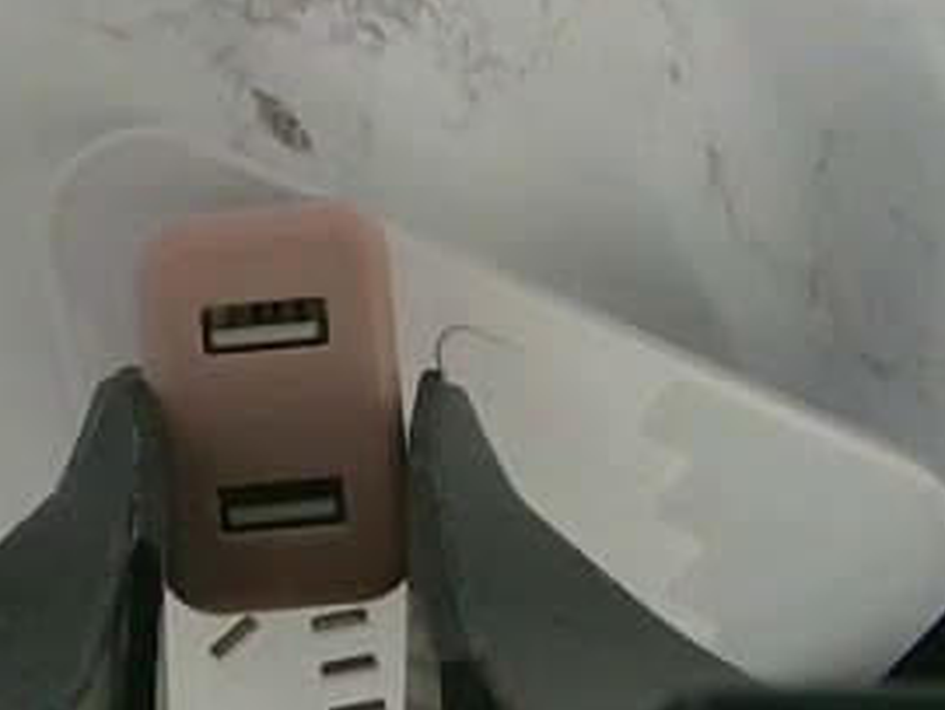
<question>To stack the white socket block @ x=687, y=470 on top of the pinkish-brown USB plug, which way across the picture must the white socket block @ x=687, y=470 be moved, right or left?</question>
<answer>left</answer>
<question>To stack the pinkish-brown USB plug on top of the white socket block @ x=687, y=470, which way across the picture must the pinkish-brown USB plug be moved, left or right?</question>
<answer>right</answer>
